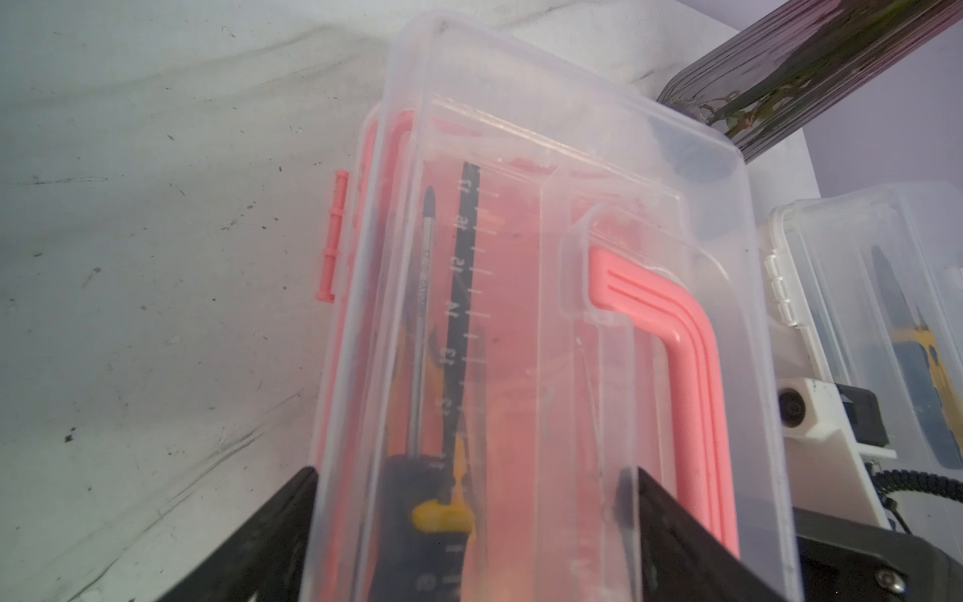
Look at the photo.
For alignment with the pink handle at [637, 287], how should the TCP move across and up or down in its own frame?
Right by 5.7 cm, up by 3.7 cm.
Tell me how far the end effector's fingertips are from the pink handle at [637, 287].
8.2 cm.
